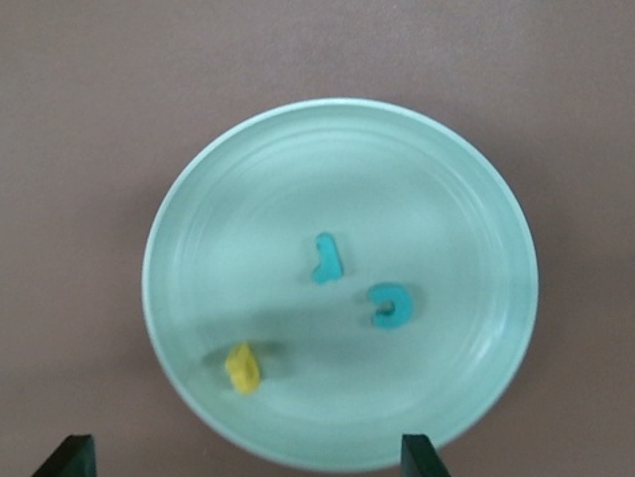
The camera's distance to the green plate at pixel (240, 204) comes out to 26.3 centimeters.
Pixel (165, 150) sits 26.7 centimeters from the camera.
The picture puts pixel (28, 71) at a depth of 25.9 centimeters.
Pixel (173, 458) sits 30.8 centimeters from the camera.
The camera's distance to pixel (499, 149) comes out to 26.5 centimeters.
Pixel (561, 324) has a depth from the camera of 28.4 centimeters.
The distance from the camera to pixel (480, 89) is 25.9 centimeters.
